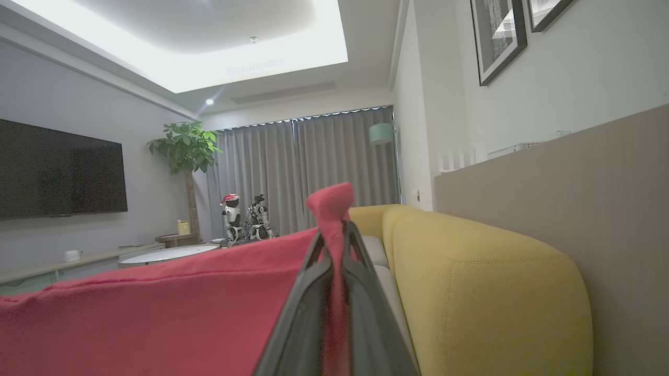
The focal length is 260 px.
From where the camera sits, does point <260, 229> lie nearer than point <530, 245>? True or false?

false

Find which of point <460, 181> and point <544, 147> lies farther from the camera.

Looks like point <460, 181>.

From where this photo was taken, how far away is point <453, 266>?

Estimated at 539 millimetres.

What is the true 3D distance from point <544, 147> to point <460, 181>?

roughly 651 millimetres

